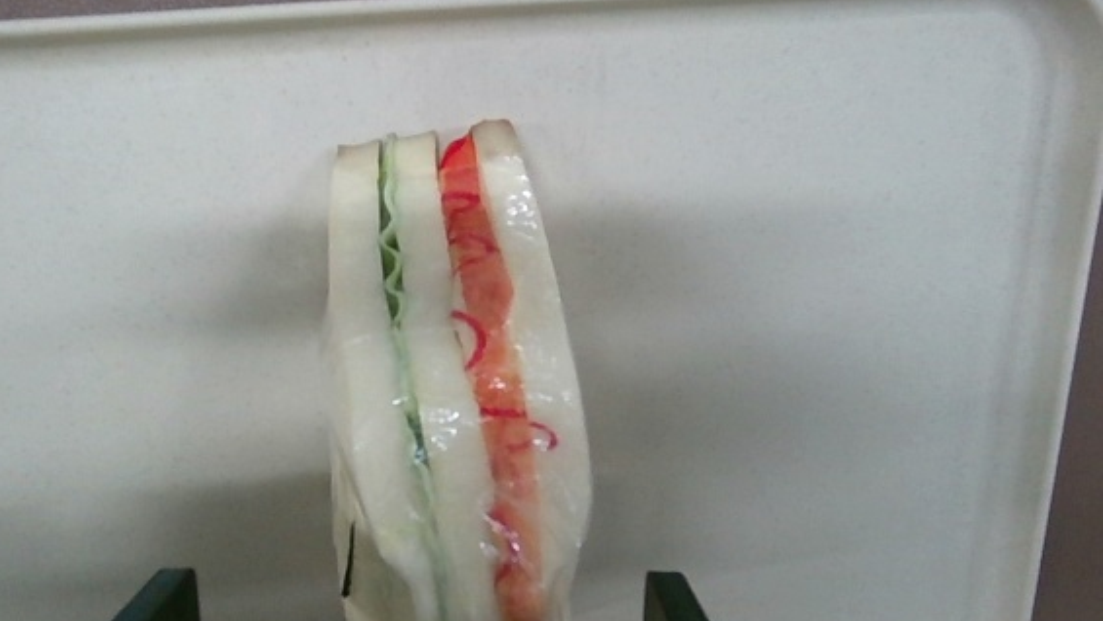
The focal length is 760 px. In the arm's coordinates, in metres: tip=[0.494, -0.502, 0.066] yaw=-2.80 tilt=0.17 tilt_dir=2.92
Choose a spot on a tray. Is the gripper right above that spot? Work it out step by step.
Tray: pixel (818, 188)
Going straight down, the gripper lands at: (427, 582)
Offset right in the image ≈ 0.119 m
Offset up in the image ≈ 0.079 m
Image right, in the arm's axes = (cos(yaw), sin(yaw)) = (cos(-2.80), sin(-2.80)) = (-0.942, -0.335)
Image up, in the arm's axes = (-sin(yaw), cos(yaw)) = (0.335, -0.942)
Move = offset right * image right + offset up * image up = 0.119 * (-0.942, -0.335) + 0.079 * (0.335, -0.942) = (-0.086, -0.114) m
Goal = tip + move = (0.494, -0.502) + (-0.086, -0.114) = (0.408, -0.616) m
Distance to move = sqrt((-0.086)^2 + (-0.114)^2) = 0.143 m
Lined up (within 0.02 m)? 0.143 >= 0.02, so no
